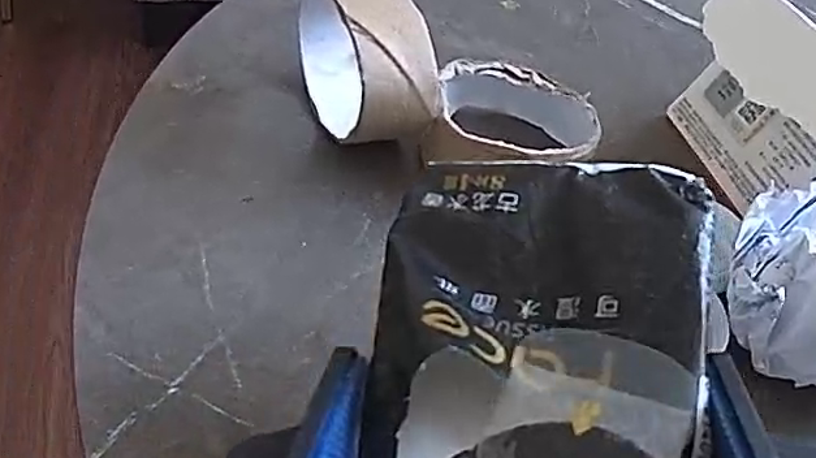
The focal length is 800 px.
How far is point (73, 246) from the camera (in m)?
0.783
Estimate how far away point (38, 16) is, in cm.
109.1
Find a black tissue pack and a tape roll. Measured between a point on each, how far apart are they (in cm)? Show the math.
Black tissue pack: at (531, 423), depth ≈ 10.0 cm
Tape roll: at (372, 77), depth ≈ 19.4 cm
Gap in the image plane ≈ 6.8 cm
Depth gap = 19.4 - 10.0 = 9.4 cm
Total distance = sqrt(gap in the image plane^2 + depth gap^2) = sqrt(6.8^2 + 9.4^2) = 11.6 cm
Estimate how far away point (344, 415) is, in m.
0.099
